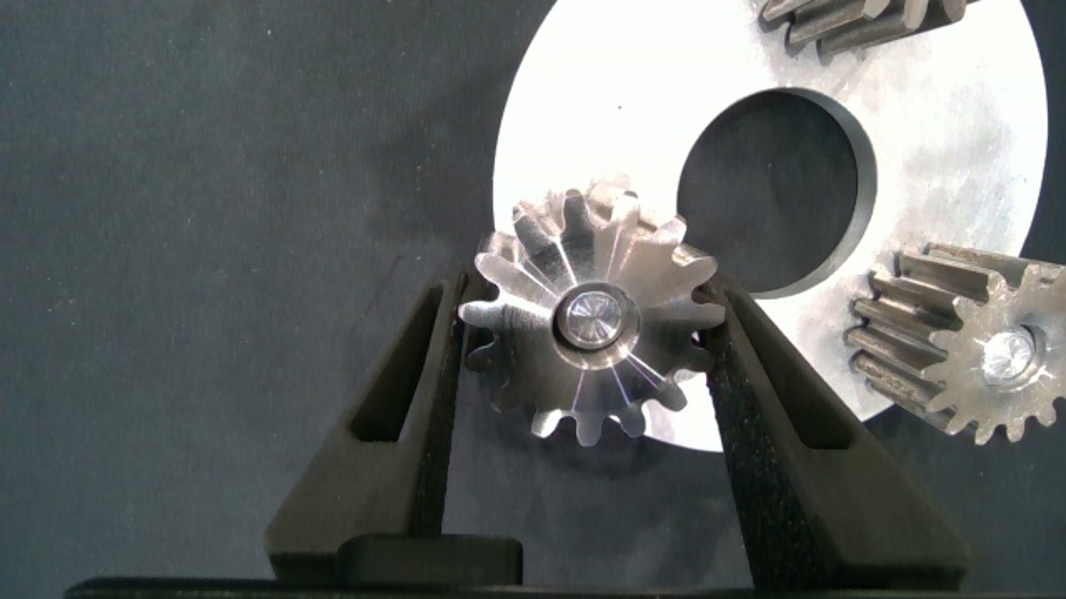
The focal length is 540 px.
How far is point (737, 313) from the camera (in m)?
0.104
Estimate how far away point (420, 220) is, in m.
0.134
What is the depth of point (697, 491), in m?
0.161
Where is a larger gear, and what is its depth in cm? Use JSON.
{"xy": [593, 316], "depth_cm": 10.1}
